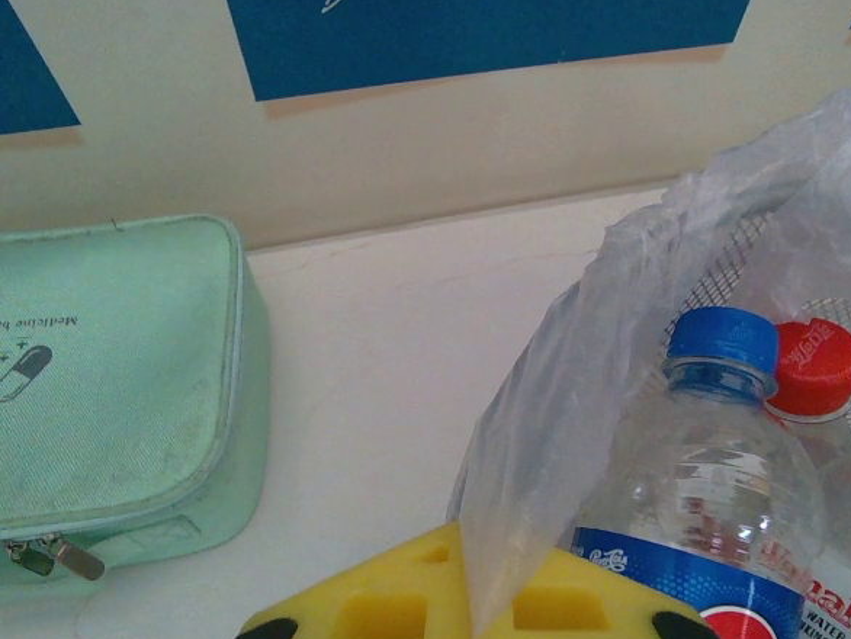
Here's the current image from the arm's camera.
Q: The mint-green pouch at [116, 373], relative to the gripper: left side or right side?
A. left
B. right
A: A. left
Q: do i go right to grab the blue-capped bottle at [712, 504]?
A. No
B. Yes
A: B. Yes
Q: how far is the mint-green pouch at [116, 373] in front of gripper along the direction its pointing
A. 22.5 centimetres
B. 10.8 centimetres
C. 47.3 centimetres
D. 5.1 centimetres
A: A. 22.5 centimetres
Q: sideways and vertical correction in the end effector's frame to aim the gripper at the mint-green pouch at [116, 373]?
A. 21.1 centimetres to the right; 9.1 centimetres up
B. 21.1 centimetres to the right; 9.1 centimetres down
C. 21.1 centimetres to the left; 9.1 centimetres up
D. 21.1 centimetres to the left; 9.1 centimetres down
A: D. 21.1 centimetres to the left; 9.1 centimetres down
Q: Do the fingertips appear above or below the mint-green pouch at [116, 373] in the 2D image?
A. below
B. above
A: A. below
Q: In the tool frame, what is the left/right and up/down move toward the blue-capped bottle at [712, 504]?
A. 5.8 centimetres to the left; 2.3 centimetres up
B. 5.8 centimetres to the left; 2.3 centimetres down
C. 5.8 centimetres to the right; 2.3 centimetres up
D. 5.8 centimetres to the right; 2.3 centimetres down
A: D. 5.8 centimetres to the right; 2.3 centimetres down
